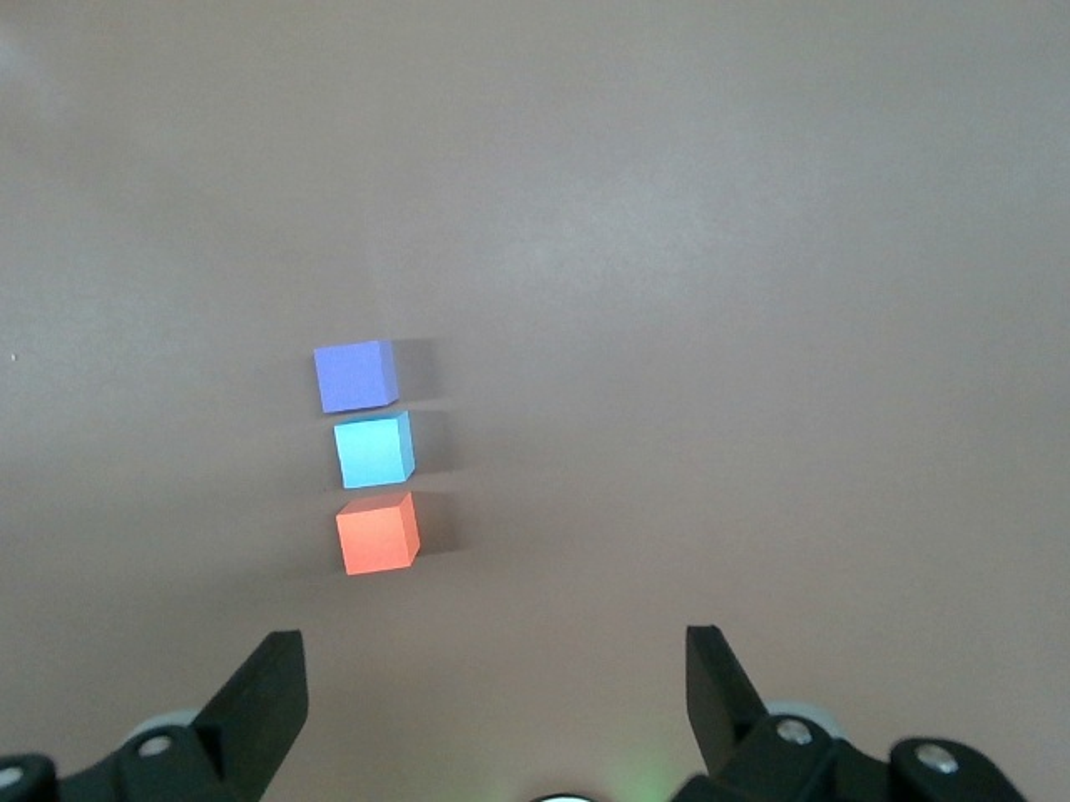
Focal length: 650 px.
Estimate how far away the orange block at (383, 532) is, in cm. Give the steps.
True span ≈ 7.2 cm
Edges: (341, 540), (417, 527)
Span in the image = √((417 − 341)² + (540 − 527)²) = 77 px
Distance from the camera = focal length × true span ÷ span in the image = 650 × 7.2 ÷ 77 = 60.8 cm
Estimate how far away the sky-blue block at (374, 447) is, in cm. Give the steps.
True span ≈ 6.5 cm
Edges: (371, 418), (380, 486)
Span in the image = √((380 − 371)² + (486 − 418)²) = 69 px
Distance from the camera = focal length × true span ÷ span in the image = 650 × 6.5 ÷ 69 = 61.2 cm
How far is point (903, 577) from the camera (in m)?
0.692
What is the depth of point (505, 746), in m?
0.712
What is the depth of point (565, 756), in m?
0.714
